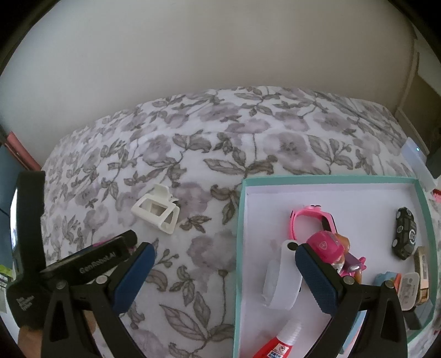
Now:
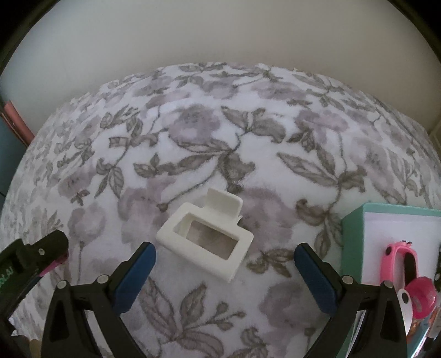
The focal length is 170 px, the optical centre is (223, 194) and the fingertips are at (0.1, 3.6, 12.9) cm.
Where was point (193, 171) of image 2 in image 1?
[154, 178]
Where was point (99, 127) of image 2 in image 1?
[100, 157]
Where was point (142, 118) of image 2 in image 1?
[127, 148]
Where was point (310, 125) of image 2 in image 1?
[228, 135]
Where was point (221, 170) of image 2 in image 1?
[168, 175]
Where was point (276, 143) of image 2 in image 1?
[205, 153]
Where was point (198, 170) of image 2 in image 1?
[157, 177]
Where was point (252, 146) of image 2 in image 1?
[189, 157]
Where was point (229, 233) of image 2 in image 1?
[164, 205]
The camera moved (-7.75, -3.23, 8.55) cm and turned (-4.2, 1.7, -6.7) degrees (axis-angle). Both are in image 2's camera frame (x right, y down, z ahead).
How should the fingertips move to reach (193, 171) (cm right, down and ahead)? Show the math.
Same point in image 1: (154, 178)
Lens distortion: too large to triangulate
Estimated depth ≈ 14.4 cm
Right of the camera = (x - centre x) * depth / focal length = (193 - 223) * 14.4 / 170 = -2.5 cm
Down from the camera = (y - centre y) * depth / focal length = (171 - 194) * 14.4 / 170 = -1.9 cm
From the fingertips = (right, down, depth) - fingertips = (-2.5, -1.9, 14.4) - (0.1, 3.6, 12.9) = (-2.6, -5.5, 1.5) cm
Between the fingers? no
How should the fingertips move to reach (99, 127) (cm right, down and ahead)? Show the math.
Same point in image 1: (100, 157)
Lens distortion: too large to triangulate
Estimated depth ≈ 20.1 cm
Right of the camera ≈ -19.7 cm
Down from the camera ≈ -10.6 cm
From the fingertips = (right, down, depth) - fingertips = (-19.7, -10.6, 20.1) - (0.1, 3.6, 12.9) = (-19.8, -14.2, 7.2) cm
Between the fingers? no
